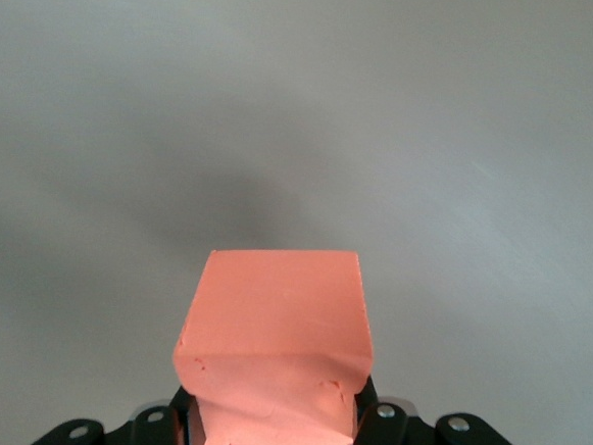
Operator: Estimate the camera's range to the spot at pixel column 365, row 390. (Unit: centimetres) A rough figure will do.
Robot: 13 centimeters or so.
Operator: How far apart, point to point, are the spot at pixel column 348, row 108 and the cube @ column 275, row 358? (Unit: centimetres) A rough figure will do.
Robot: approx 21 centimeters
Operator: What is the depth value of the cube @ column 275, row 358? (Unit: centimetres) A rough figure will do.
Robot: 13 centimeters from the camera.
Operator: How far is the spot at pixel column 361, row 47 from me, looking through this camera? (Unit: centimetres) A rough figure will do.
Robot: The spot at pixel column 361, row 47 sits about 29 centimeters away.
Operator: Tell me the distance between the camera and the spot at pixel column 419, row 114. (Unit: centimetres) A rough figure will do.
Robot: Around 29 centimeters.
Operator: Say whether the spot at pixel column 348, row 108 is located less than 49 centimeters from the camera that shot this. (yes/no)
Robot: yes
Operator: How far is the spot at pixel column 365, row 390 to the spot at pixel column 335, row 68? (Unit: centimetres) A rough figure will do.
Robot: About 23 centimeters, straight-line.
Operator: I'm trying to tell which is farther from the camera, the spot at pixel column 535, row 18 or the spot at pixel column 369, row 407.
Robot: That would be the spot at pixel column 535, row 18.
